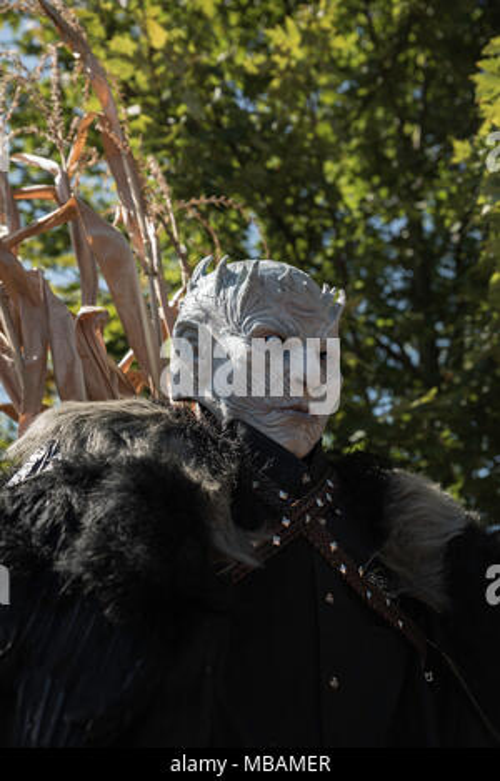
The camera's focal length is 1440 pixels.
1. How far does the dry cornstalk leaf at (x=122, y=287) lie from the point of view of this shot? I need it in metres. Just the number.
2.18
